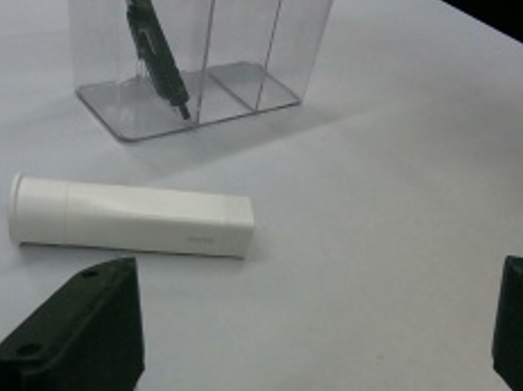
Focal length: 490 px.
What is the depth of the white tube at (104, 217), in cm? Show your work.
Physical span: about 8.6 cm
Opposite edges: (10, 208), (251, 231)
Span in pixels = sqrt((251 - 10)^2 + (231 - 208)^2) = 242 px
Depth = focal length * physical span / span in pixels = 490 * 8.6 / 242 = 17.4 cm
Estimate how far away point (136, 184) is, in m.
0.222
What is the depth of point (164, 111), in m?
0.242
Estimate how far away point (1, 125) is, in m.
0.230
